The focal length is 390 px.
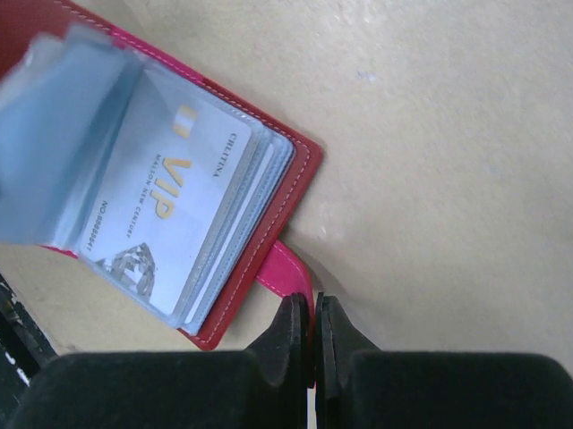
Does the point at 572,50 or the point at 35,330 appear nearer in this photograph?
the point at 572,50

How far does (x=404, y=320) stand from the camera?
6.02 inches

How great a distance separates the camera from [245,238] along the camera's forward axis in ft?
0.505

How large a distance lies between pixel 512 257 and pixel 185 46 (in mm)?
150

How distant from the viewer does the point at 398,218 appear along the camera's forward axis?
5.68 inches

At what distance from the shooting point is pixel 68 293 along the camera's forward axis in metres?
0.226

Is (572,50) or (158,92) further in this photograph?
(158,92)

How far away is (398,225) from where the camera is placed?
0.145 m

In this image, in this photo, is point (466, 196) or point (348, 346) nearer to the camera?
point (348, 346)

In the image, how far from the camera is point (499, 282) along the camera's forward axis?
0.136 metres

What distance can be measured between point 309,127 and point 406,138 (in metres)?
0.037

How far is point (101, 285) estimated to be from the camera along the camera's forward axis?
214 millimetres

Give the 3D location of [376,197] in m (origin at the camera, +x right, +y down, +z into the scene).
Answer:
(0.034, -0.006, 0.146)

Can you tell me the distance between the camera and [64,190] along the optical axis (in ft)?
0.520

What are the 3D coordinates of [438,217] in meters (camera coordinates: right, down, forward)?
(0.056, 0.001, 0.139)

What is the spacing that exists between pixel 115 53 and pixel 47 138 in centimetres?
3.6

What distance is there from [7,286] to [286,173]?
7.98 inches

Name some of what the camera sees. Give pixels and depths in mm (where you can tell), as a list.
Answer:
- clear sleeve (39, 151)
- credit cards (168, 209): 157 mm
